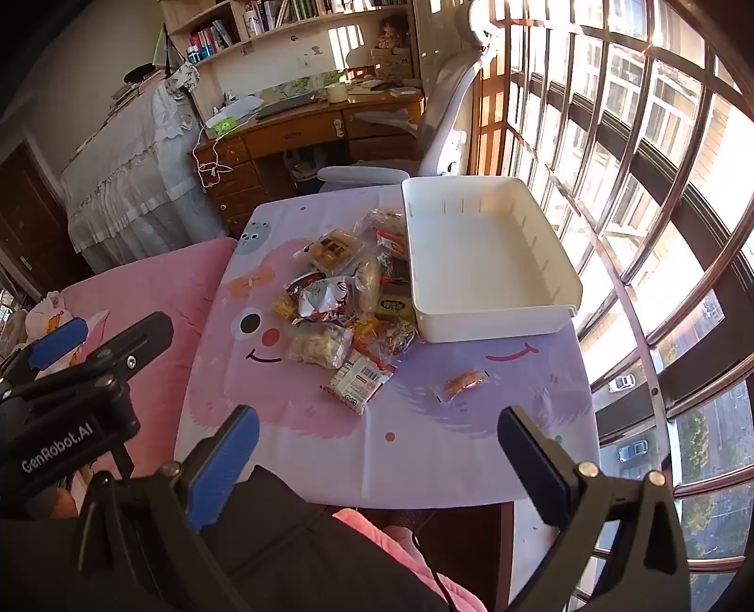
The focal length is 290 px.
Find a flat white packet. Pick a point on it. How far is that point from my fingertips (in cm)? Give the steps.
Where the fingertips would meet: pixel (380, 403), depth ~ 12.9 cm
Flat white packet: pixel (358, 378), depth ~ 38.4 cm
Ahead = object depth - fingertip depth = 38.4 - 12.9 = 25.5 cm
Right of the fingertips ~ -2.8 cm
Down from the fingertips ~ 3.7 cm
Straight-line distance = sqrt(ahead**2 + right**2 + down**2) = sqrt(25.5**2 + (-2.8)**2 + 3.7**2) = 25.9 cm
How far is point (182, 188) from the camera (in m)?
1.177
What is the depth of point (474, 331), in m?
0.373
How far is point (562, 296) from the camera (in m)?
0.380
